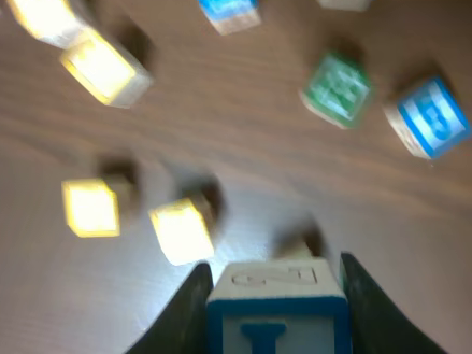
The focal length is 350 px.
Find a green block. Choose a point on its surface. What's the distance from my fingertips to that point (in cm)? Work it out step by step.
Where the fingertips would meet: pixel (263, 286), depth ≈ 9.5 cm
Green block: pixel (335, 94), depth ≈ 20.6 cm
Ahead = object depth − fingertip depth = 20.6 − 9.5 = 11.1 cm
Right of the fingertips ≈ 4.2 cm
Down from the fingertips ≈ -7.3 cm
Straight-line distance = √(ahead² + right² + down²) = √(11.1² + 4.2² + (-7.3)²) = 13.9 cm
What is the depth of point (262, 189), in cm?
24.5
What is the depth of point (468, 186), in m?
0.23
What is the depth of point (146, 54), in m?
0.24
